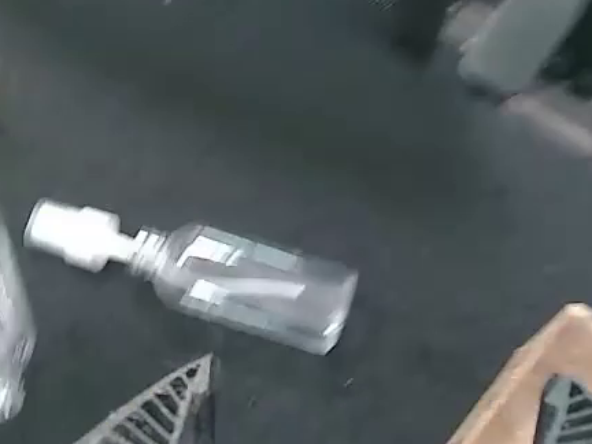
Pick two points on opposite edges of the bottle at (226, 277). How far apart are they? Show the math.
Actual size ≈ 16.9 cm
Edge pixels: (31, 216), (347, 315)
Apparent size = √((347 − 31)² + (315 − 216)²) = 331 px
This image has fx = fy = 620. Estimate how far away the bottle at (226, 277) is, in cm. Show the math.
Depth = focal length × actual size / apparent size = 620 × 16.9 / 331 = 31.7 cm
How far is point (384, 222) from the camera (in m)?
0.352
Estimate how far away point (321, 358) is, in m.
0.308
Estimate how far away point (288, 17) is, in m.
0.419
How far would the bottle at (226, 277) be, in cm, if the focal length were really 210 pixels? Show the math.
Depth = focal length × actual size / apparent size = 210 × 16.9 / 331 = 10.7 cm
